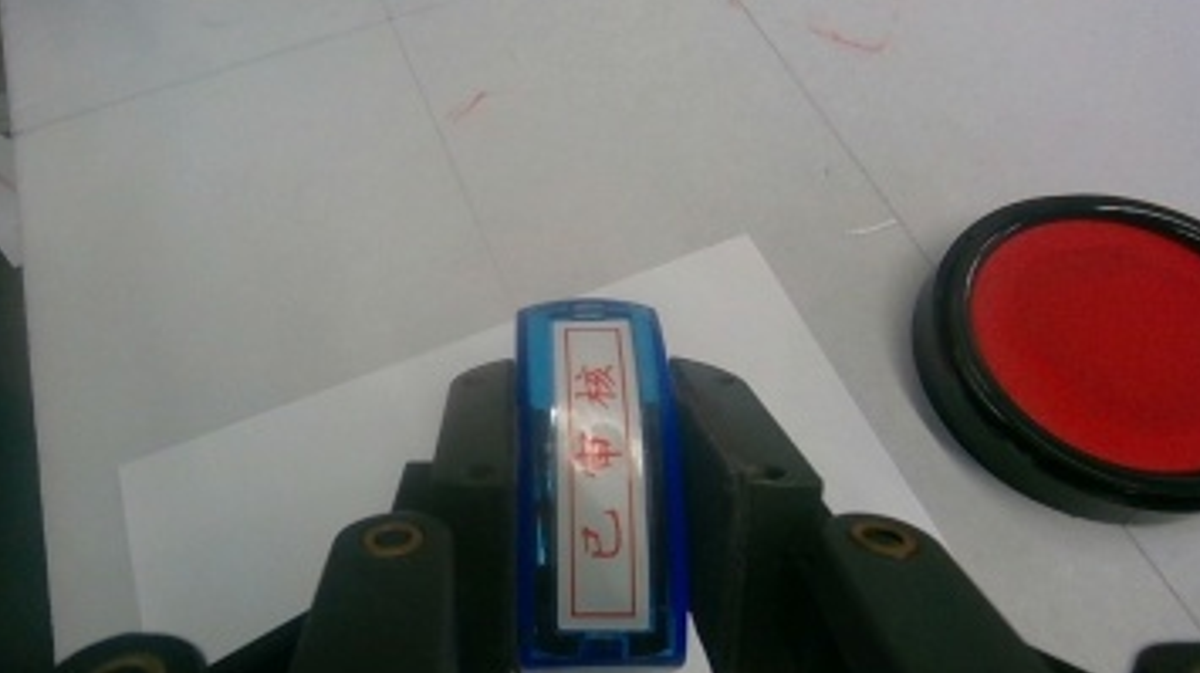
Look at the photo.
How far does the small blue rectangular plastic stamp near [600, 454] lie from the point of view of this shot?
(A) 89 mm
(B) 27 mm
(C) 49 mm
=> (A) 89 mm
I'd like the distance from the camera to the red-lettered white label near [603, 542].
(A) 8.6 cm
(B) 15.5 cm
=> (A) 8.6 cm
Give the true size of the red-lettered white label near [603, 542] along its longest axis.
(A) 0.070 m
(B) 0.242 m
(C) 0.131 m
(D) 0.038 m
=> (D) 0.038 m
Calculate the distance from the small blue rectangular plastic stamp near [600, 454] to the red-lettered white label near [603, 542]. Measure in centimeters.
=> 1.0 cm
